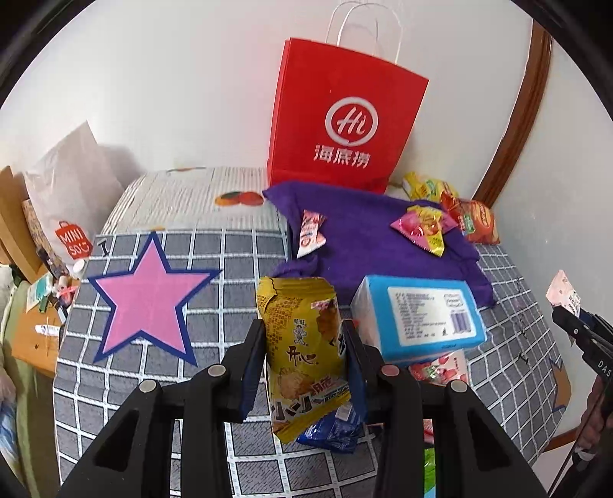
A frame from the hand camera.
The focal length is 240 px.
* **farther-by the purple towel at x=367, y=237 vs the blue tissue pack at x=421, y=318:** 15.0 cm
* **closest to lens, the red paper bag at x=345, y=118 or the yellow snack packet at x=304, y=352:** The yellow snack packet
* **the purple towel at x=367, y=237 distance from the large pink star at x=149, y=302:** 32.2 cm
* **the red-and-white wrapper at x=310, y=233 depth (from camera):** 29.2 cm
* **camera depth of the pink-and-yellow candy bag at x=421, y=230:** 36.2 cm
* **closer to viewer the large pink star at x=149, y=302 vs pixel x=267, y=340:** Pixel x=267, y=340
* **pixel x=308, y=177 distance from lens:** 38.3 cm
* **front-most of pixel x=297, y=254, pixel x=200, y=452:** Pixel x=200, y=452
